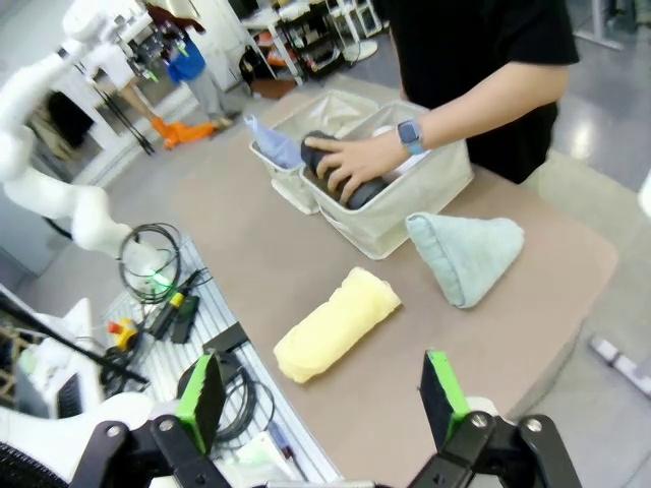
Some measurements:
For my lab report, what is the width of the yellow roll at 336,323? 8.7 centimetres.
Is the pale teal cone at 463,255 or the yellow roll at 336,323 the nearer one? The pale teal cone.
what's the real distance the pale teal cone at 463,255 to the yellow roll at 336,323 22.5 centimetres.
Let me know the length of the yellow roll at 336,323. 22.3 centimetres.
